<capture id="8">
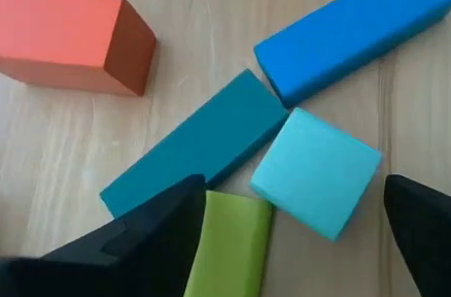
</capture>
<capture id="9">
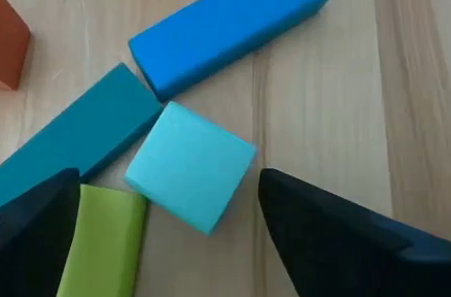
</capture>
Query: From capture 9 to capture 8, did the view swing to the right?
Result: no
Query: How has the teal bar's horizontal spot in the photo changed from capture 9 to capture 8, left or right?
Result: right
